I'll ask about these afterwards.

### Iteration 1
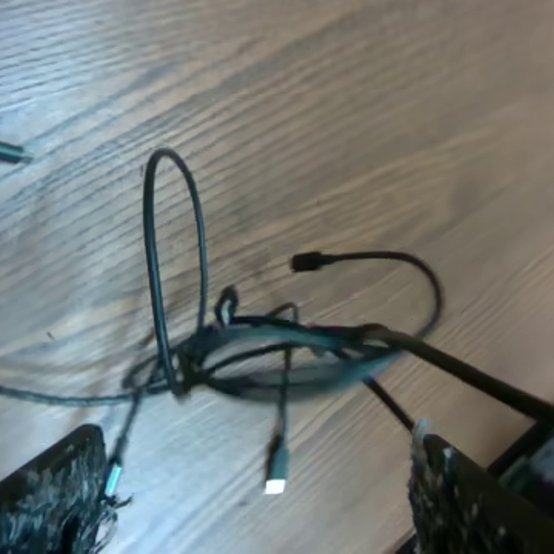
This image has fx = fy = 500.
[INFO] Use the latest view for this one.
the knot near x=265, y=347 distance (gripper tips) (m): 0.287

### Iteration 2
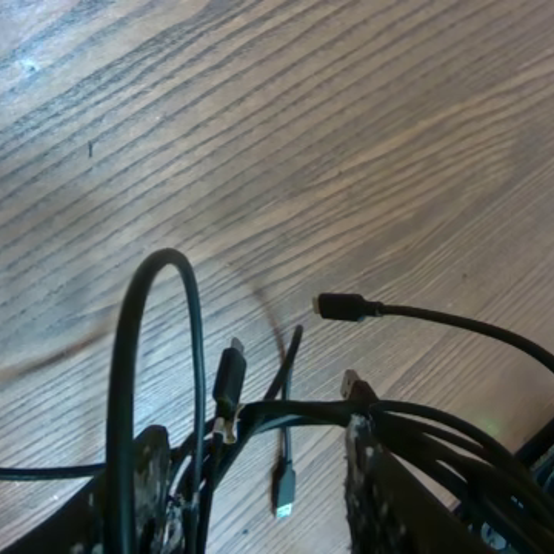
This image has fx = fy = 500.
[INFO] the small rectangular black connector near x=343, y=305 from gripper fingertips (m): 0.225

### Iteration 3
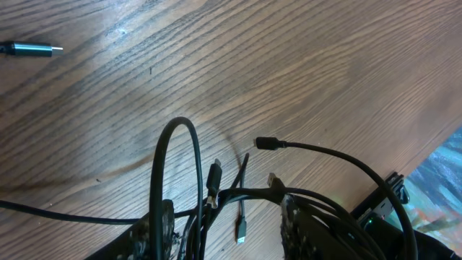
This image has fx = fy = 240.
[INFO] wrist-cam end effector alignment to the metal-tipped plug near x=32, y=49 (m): left 0.143 and up 0.051
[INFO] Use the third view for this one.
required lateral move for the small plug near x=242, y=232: right
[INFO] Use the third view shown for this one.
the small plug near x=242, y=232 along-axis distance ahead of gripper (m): 0.169
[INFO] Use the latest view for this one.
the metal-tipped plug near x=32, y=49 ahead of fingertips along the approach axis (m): 0.104
